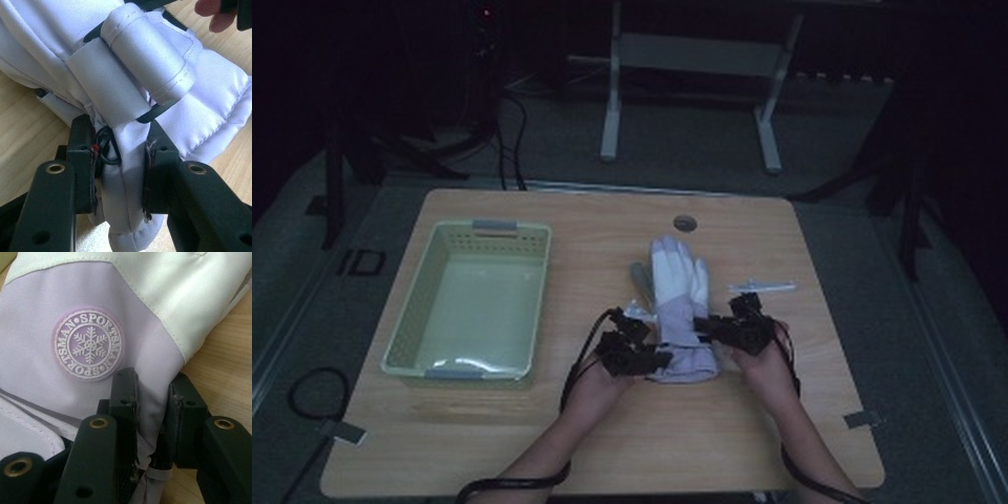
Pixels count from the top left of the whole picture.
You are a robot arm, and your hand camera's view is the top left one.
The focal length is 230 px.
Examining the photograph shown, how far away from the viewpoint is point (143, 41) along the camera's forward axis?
0.218 ft

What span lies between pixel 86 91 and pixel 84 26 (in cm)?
2.3

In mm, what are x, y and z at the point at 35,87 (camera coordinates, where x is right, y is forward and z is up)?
(-47, 112, 20)

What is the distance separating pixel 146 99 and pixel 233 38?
9.15 inches

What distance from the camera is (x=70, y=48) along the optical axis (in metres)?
0.08

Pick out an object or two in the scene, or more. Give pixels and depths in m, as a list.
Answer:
- grey strap (147, 58): 0.067 m

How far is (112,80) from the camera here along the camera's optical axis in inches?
2.84

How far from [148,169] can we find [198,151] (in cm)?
5.2

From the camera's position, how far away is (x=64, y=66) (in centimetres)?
7.7

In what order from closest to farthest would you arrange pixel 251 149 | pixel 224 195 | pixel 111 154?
pixel 224 195, pixel 111 154, pixel 251 149

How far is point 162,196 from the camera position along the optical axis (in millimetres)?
84

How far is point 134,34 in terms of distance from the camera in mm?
66

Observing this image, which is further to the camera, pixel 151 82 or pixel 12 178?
pixel 12 178

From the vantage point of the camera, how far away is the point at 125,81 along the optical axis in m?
0.07

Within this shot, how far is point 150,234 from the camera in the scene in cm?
9.7

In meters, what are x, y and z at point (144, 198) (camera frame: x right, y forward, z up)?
(0.006, 0.086, -0.027)

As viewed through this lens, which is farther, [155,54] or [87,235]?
[87,235]

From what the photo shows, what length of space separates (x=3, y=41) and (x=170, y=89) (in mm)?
68
